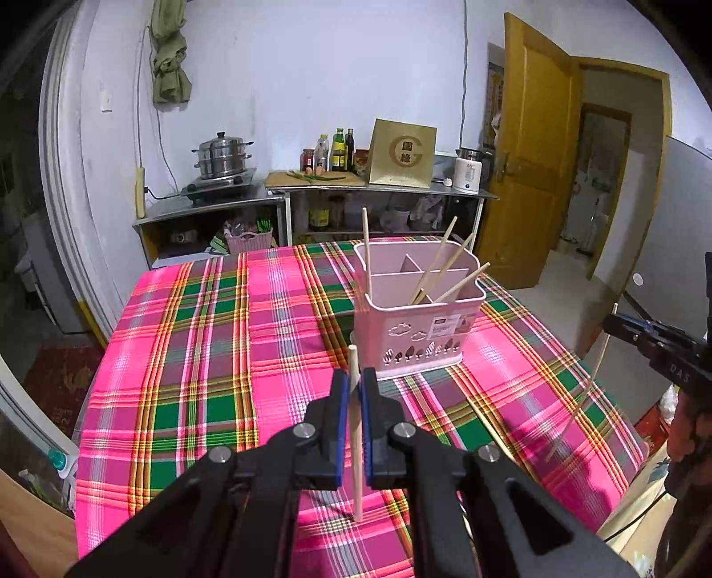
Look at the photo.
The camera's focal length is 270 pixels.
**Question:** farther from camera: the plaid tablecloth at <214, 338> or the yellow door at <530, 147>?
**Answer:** the yellow door

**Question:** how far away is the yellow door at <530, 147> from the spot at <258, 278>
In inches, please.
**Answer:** That's roughly 66.8 in.

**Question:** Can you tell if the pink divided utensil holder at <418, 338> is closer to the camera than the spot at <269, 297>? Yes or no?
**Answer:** Yes

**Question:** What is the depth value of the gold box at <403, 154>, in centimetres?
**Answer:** Looks like 107.8 cm.

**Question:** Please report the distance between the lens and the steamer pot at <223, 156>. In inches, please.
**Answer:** Approximately 40.1 in.

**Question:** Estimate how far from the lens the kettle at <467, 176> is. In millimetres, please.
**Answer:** Roughly 1187 mm from the viewpoint.

